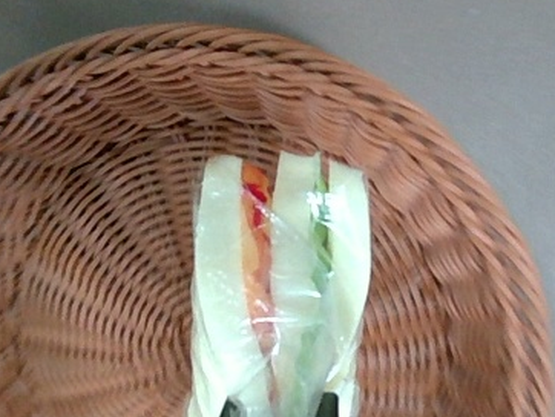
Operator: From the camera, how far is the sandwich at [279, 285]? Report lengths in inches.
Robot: 6 in.
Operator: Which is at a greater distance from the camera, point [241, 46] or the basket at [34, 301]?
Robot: The basket at [34, 301].
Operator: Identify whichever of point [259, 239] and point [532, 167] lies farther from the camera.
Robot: Point [532, 167].
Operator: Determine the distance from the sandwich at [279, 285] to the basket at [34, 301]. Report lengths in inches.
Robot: 8 in.
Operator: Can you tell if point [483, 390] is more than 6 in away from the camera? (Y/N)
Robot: Y.
